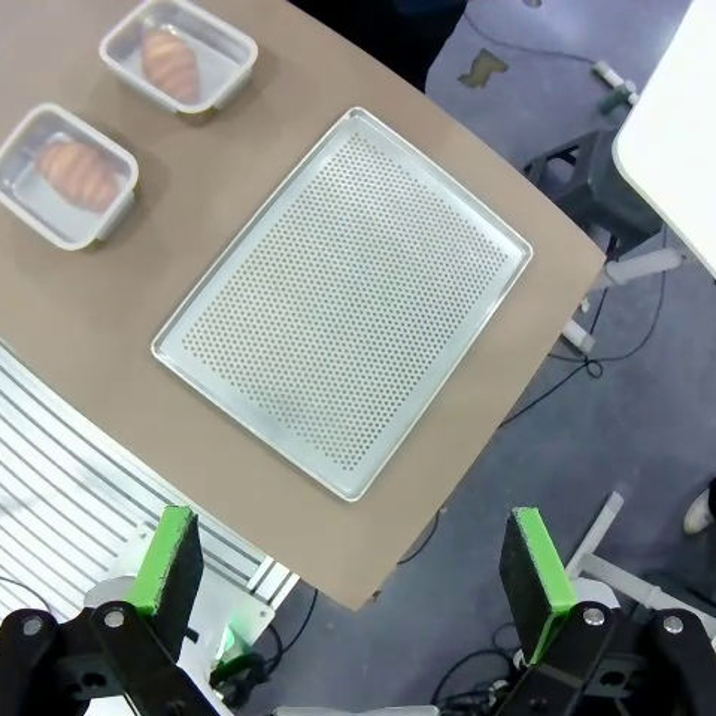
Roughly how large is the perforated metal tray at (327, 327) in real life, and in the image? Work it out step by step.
Actual span ≈ 40.8 cm
Opposite edges: (249, 428), (447, 174)
Apparent span = √((447 - 249)² + (428 - 174)²) = 322 px
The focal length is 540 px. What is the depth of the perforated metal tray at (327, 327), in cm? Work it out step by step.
Depth = focal length × actual span / apparent span = 540 × 40.8 / 322 = 68.4 cm
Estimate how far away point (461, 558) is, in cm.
159.5
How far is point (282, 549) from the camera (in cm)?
63.0
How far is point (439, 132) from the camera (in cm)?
67.4
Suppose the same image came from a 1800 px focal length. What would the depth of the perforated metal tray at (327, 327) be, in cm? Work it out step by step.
Depth = focal length × actual span / apparent span = 1800 × 40.8 / 322 = 228.1 cm
